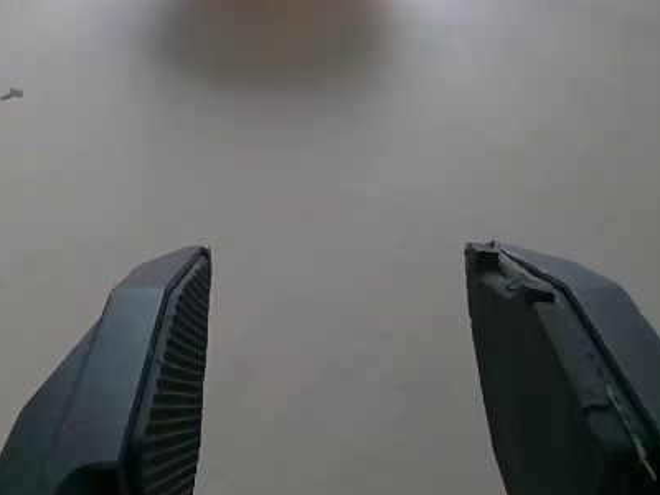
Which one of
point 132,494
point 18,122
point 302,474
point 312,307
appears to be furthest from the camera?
point 18,122

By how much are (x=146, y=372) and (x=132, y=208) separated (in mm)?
141

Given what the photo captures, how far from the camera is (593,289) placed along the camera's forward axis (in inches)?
3.10

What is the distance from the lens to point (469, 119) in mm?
241

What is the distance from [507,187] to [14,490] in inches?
7.32

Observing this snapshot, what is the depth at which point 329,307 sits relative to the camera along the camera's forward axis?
0.577ft

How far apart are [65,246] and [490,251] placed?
138 millimetres

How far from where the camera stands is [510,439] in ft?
0.279

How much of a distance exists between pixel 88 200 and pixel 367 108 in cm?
10.6

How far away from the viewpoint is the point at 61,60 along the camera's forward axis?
0.250m

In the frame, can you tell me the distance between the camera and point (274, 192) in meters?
0.209

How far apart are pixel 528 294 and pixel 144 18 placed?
24.5 cm

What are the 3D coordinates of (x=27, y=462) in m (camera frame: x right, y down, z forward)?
(-0.029, 0.020, 0.061)

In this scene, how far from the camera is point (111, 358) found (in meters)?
0.069

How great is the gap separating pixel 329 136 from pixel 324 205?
1.36 inches

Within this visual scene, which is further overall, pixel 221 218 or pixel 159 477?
pixel 221 218

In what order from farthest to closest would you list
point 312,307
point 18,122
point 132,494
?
point 18,122 > point 312,307 > point 132,494

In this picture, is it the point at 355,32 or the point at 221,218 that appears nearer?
the point at 221,218

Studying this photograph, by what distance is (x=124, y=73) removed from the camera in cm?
24.7

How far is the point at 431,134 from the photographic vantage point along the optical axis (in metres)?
0.234

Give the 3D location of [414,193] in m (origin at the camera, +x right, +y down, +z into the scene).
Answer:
(0.027, -0.018, 0.213)

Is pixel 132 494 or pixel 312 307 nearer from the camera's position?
pixel 132 494

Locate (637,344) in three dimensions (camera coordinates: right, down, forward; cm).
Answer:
(3.2, 1.0, 7.1)
